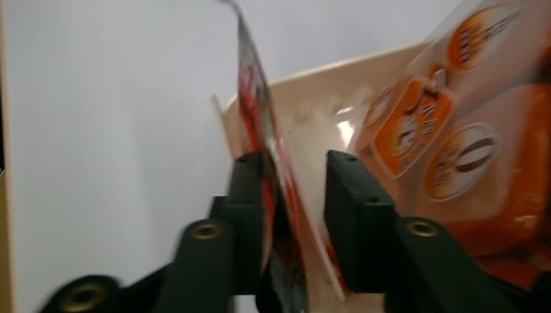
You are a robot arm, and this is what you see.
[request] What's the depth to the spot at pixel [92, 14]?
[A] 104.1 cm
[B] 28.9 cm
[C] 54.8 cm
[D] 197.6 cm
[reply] [B]
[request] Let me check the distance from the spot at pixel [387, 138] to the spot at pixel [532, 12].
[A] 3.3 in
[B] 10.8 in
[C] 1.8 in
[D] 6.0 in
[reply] [A]
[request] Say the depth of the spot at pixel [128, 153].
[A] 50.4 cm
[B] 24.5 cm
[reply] [B]
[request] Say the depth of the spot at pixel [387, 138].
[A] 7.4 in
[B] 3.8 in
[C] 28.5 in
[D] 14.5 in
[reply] [A]
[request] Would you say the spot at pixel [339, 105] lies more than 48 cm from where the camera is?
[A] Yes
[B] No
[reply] [B]
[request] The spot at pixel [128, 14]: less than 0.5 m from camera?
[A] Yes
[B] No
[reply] [A]
